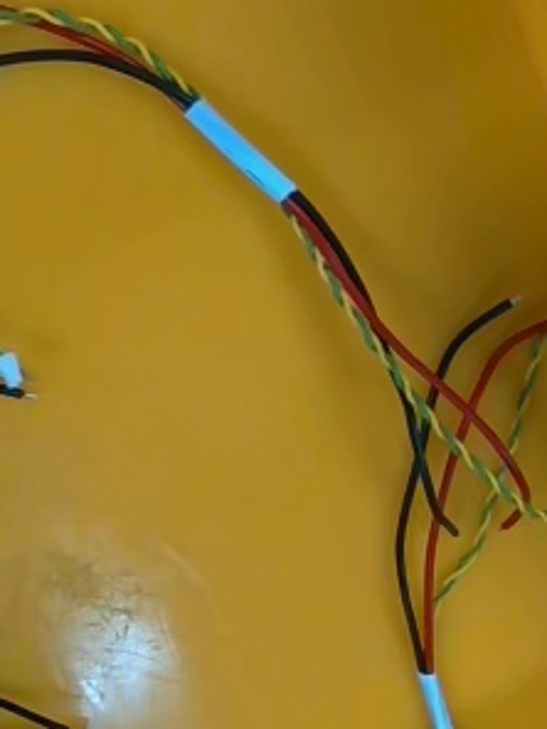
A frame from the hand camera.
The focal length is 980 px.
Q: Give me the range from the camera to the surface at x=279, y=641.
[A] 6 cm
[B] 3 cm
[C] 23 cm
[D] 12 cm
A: [C] 23 cm
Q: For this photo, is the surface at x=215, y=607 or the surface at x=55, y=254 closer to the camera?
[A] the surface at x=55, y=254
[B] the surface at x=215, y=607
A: [A] the surface at x=55, y=254
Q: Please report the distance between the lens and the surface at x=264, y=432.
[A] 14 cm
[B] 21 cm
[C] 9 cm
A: [B] 21 cm
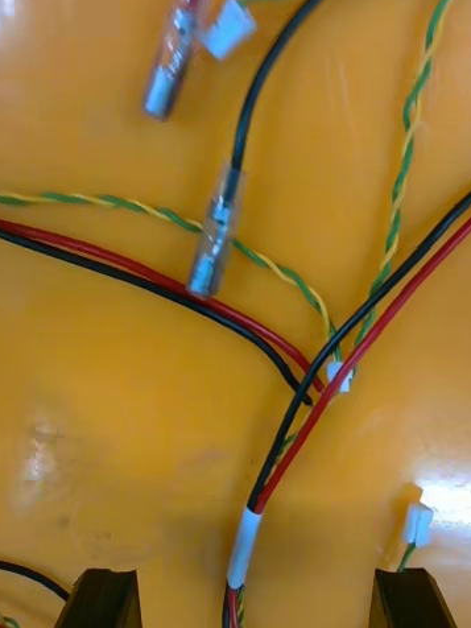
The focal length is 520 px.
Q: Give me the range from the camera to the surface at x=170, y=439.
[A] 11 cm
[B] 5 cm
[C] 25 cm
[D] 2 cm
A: [A] 11 cm
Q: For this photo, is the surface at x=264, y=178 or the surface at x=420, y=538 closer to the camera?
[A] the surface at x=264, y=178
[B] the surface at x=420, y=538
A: [A] the surface at x=264, y=178
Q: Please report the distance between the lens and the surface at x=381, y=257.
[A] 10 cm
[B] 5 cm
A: [A] 10 cm
